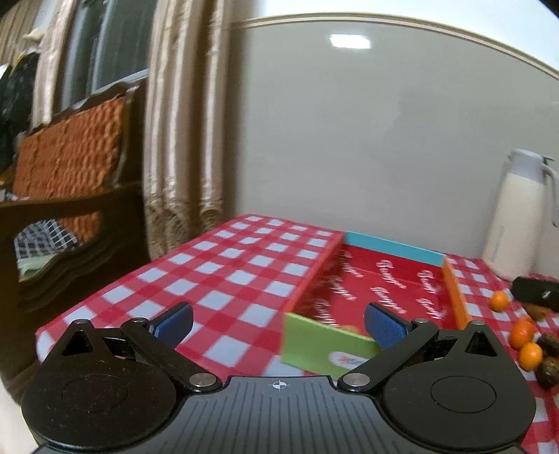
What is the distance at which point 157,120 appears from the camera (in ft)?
1.76

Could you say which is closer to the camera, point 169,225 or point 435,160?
point 435,160

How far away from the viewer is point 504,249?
0.36m

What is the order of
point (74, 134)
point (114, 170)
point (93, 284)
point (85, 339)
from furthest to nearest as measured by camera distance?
1. point (74, 134)
2. point (114, 170)
3. point (93, 284)
4. point (85, 339)

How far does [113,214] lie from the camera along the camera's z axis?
0.61 meters

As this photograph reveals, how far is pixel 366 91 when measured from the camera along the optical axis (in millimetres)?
507

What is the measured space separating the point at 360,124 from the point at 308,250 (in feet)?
1.02

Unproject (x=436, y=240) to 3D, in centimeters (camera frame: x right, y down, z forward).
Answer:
(36.1, 2.6, 52.6)

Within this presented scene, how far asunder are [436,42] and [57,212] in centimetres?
91.9

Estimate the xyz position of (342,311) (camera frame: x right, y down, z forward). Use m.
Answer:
(0.071, 0.096, 0.281)

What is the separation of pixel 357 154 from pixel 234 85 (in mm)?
366

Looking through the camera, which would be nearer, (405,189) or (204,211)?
(405,189)

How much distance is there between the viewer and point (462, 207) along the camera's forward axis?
1.591ft

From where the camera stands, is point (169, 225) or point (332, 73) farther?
point (169, 225)

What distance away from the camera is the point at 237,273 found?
351 mm

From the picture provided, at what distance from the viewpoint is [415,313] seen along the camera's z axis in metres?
0.28

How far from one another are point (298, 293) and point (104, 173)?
682 millimetres

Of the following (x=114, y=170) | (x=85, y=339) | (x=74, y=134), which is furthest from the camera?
(x=74, y=134)

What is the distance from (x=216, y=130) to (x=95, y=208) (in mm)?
349

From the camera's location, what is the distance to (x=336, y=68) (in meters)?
0.52

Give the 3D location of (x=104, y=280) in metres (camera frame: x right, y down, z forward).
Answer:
(-0.467, 0.136, 0.577)

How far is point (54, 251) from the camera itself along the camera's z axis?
0.56 m

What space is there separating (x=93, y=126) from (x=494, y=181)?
1138mm
